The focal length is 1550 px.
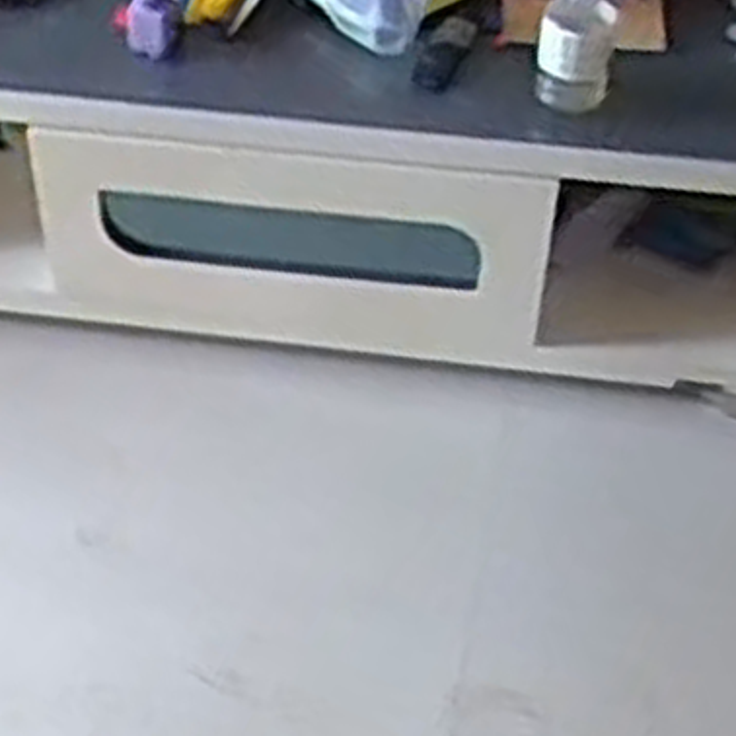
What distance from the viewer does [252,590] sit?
5.968 ft

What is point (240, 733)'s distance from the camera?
1.674 m

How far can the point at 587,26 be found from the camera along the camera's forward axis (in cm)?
163.9

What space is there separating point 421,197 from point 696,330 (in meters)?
0.383

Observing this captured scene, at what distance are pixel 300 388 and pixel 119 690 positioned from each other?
0.440 m

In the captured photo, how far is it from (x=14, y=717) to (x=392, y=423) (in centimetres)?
58.4

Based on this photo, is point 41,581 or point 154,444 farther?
point 154,444

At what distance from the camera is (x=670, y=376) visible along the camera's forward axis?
188.6 centimetres

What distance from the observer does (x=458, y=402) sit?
1.903m

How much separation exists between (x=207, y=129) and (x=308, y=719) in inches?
25.78

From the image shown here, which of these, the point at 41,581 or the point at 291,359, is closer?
the point at 41,581

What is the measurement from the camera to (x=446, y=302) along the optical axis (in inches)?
72.68

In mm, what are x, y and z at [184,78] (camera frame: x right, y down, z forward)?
(-199, -311, 1675)

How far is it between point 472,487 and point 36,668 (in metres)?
0.588

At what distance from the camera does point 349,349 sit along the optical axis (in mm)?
1902

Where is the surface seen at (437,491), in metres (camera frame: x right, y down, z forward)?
(0.085, 0.154, 1.930)

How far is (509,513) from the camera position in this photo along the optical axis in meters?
1.938

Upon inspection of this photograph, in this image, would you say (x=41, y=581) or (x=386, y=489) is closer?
(x=41, y=581)

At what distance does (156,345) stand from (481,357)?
400 millimetres

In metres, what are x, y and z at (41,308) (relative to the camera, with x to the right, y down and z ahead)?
(-0.407, -0.074, 1.924)

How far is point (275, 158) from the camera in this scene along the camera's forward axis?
5.583 ft
